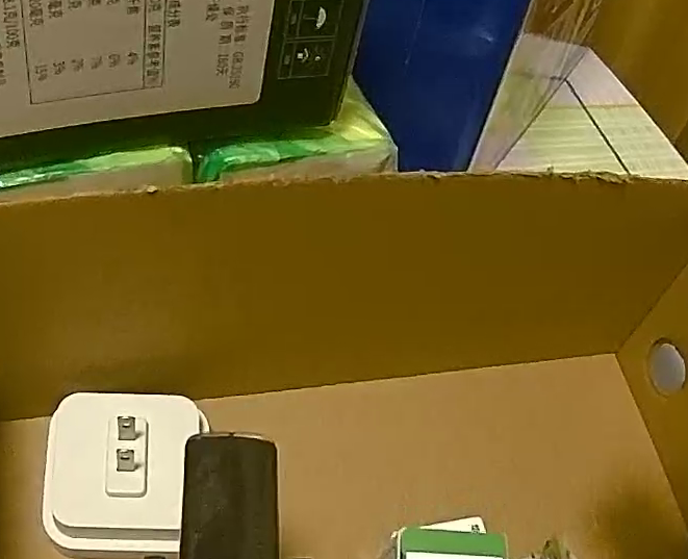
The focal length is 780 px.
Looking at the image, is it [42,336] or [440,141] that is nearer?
[42,336]

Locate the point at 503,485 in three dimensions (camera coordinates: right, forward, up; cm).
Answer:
(7.4, 33.8, -9.1)

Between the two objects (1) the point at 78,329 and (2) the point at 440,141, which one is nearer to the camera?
(1) the point at 78,329

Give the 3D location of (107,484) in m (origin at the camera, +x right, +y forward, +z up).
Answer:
(-0.086, 0.267, -0.074)

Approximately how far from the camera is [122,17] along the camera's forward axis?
236mm

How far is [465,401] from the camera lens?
36.2 cm

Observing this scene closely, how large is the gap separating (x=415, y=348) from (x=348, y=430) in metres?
0.047

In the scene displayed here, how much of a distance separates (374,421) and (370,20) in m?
0.188

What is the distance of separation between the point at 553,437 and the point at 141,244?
0.221 meters

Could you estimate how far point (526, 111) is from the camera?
46.8cm

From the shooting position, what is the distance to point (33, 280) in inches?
9.45

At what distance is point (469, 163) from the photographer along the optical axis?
0.395 metres

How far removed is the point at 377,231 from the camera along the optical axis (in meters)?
0.270

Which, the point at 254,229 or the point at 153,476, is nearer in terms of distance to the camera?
the point at 254,229

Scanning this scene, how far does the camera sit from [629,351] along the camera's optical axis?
0.392m

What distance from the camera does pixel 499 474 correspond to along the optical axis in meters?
0.342

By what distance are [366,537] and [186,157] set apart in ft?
0.554
